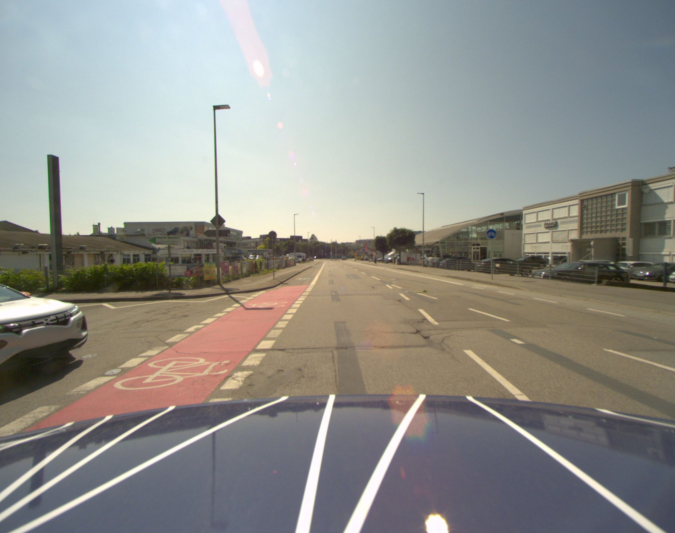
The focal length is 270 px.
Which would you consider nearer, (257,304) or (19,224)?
(257,304)

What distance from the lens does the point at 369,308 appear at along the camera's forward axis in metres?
8.39

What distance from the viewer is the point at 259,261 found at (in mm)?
22807

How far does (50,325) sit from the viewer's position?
3.66 meters

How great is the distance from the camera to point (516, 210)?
1908 inches

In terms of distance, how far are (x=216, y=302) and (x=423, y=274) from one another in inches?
715

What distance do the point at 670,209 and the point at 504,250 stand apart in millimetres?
26051

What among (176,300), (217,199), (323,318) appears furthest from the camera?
(217,199)

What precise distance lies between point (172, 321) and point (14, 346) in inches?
158

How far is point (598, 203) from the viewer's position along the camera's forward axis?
3097 cm

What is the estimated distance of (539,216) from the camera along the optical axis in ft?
127

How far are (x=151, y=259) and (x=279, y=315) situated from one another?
2073 inches

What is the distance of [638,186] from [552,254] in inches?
476

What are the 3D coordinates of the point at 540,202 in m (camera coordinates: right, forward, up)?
(28.66, 38.27, 9.11)

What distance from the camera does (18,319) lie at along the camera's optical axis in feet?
11.6

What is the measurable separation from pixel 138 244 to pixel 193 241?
1539 cm

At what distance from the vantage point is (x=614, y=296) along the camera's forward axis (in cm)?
1042

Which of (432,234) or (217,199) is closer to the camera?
(217,199)

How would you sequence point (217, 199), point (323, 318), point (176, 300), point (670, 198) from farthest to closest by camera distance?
point (670, 198), point (217, 199), point (176, 300), point (323, 318)

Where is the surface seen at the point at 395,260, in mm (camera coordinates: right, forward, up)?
(10943, 50613, 1110)

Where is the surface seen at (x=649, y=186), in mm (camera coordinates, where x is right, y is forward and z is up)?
(29163, 25436, 7481)

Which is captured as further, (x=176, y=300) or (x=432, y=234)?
(x=432, y=234)

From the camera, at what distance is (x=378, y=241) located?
6205cm
